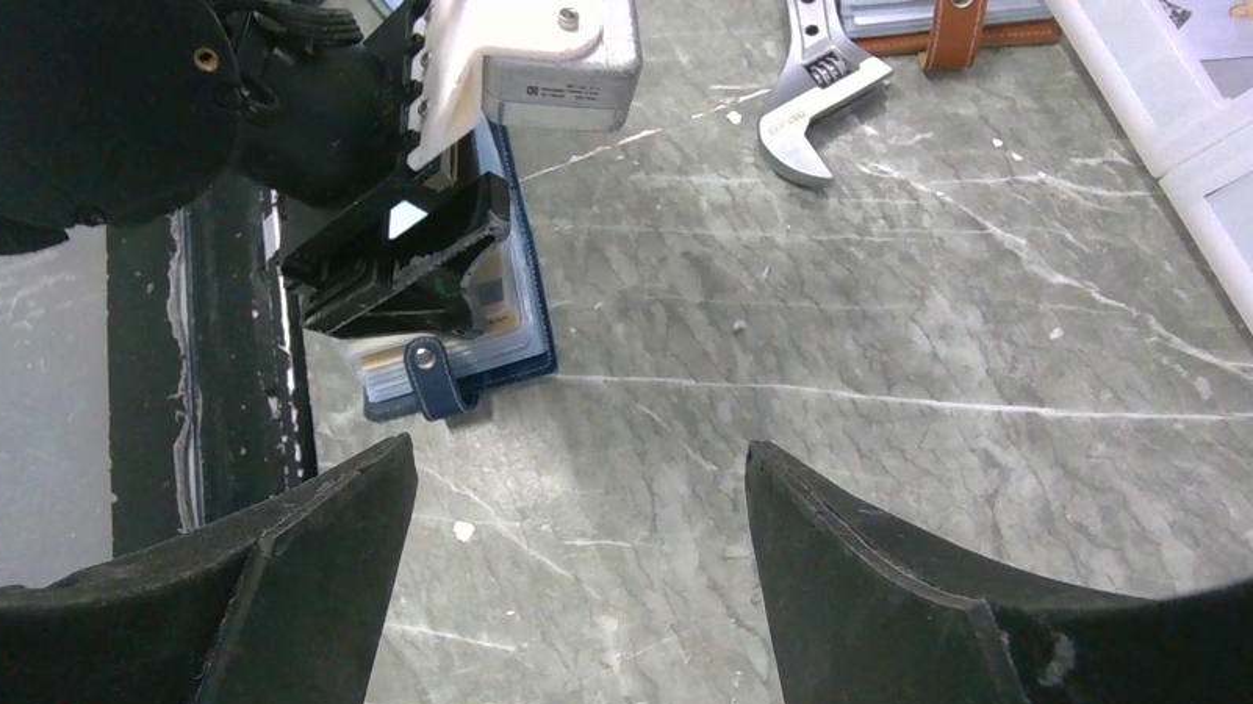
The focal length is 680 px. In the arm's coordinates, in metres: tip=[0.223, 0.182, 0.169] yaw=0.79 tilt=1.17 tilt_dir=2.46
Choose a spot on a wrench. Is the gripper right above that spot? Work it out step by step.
Wrench: pixel (831, 74)
Spot straight below the gripper: (675, 516)
Error right in the image ≈ 0.084 m
Error up in the image ≈ 0.205 m
Image right, in the arm's axes = (cos(yaw), sin(yaw)) = (cos(0.79), sin(0.79)) = (0.704, 0.710)
Image up, in the arm's axes = (-sin(yaw), cos(yaw)) = (-0.710, 0.704)
Move = error right · image right + error up · image up = 0.084 · (0.704, 0.710) + 0.205 · (-0.710, 0.704) = (-0.086, 0.204) m
New position = tip + move = (0.223, 0.182) + (-0.086, 0.204) = (0.137, 0.386) m
Length of the move = √((-0.086)² + 0.204²) = 0.221 m
Lined up (within 0.02 m)? 0.221 ≥ 0.02, so no
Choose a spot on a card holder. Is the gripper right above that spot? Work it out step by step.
Card holder: pixel (961, 32)
Spot straight below the gripper: (675, 516)
Error right in the image ≈ 0.140 m
Error up in the image ≈ 0.209 m
Image right, in the arm's axes = (cos(yaw), sin(yaw)) = (cos(0.79), sin(0.79)) = (0.704, 0.710)
Image up, in the arm's axes = (-sin(yaw), cos(yaw)) = (-0.710, 0.704)
Move = error right · image right + error up · image up = 0.140 · (0.704, 0.710) + 0.209 · (-0.710, 0.704) = (-0.050, 0.247) m
New position = tip + move = (0.223, 0.182) + (-0.050, 0.247) = (0.173, 0.429) m
Length of the move = √((-0.050)² + 0.247²) = 0.252 m
Lined up (within 0.02 m)? 0.252 ≥ 0.02, so no
